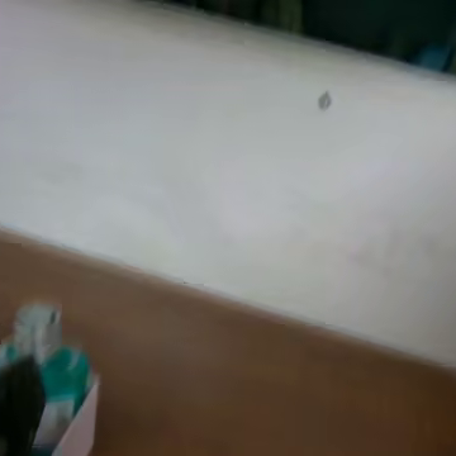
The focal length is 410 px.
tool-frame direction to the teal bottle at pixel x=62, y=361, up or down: down
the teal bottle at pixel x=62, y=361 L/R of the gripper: left
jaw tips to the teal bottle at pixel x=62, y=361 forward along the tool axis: 174 mm
